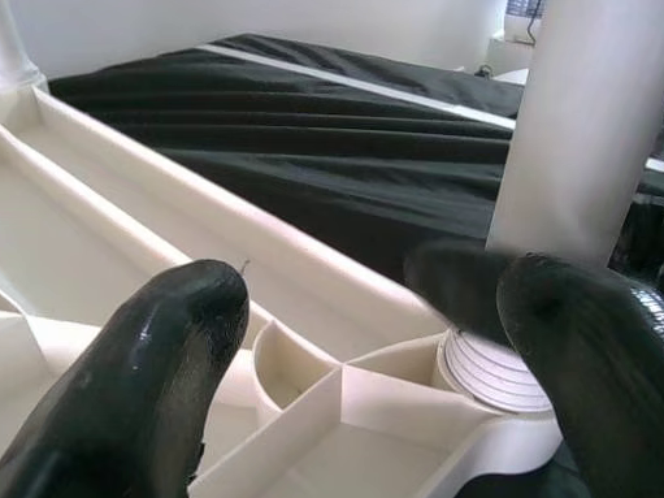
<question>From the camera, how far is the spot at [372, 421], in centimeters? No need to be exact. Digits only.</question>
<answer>20</answer>
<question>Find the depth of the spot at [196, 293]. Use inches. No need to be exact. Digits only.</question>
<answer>3</answer>
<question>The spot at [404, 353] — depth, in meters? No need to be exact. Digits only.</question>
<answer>0.20</answer>
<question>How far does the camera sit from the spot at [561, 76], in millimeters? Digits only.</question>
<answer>126</answer>
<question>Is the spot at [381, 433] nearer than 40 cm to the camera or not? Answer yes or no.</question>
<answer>Yes</answer>
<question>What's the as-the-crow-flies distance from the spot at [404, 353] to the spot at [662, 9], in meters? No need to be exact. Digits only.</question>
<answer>0.13</answer>
